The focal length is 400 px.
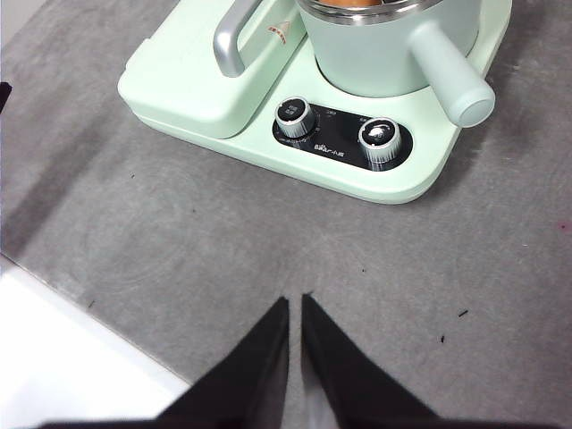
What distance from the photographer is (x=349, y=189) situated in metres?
0.343

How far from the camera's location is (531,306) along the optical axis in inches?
11.94

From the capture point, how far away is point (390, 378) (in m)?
0.076

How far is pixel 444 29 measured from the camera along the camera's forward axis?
0.305 meters

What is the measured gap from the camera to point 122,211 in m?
0.469

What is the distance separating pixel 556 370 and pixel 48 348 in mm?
453

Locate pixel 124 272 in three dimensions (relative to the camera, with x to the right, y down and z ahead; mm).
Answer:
(-179, 63, 429)

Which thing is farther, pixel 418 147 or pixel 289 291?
pixel 289 291

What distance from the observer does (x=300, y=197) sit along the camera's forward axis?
0.406 metres

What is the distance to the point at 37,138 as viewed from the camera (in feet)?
1.908

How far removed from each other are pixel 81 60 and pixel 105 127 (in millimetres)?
178

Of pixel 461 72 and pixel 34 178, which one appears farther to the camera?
pixel 34 178

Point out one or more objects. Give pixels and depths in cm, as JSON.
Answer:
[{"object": "steamer", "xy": [384, 54], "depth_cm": 31.6}]

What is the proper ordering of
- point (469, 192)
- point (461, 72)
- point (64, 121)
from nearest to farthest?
1. point (461, 72)
2. point (469, 192)
3. point (64, 121)

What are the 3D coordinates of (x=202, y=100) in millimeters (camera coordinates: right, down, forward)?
(-86, -107, 384)

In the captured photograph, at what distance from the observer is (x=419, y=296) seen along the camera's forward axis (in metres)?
0.330

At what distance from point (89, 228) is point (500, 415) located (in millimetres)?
444

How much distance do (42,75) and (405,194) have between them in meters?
0.634
